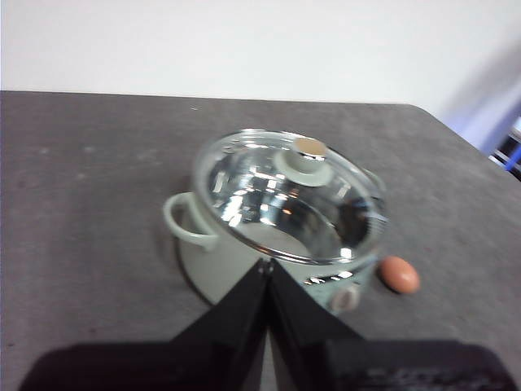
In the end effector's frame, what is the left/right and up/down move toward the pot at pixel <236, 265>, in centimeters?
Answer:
2.9 centimeters left / 11.8 centimeters down
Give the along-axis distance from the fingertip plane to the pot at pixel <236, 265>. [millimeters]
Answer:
approx. 200 millimeters
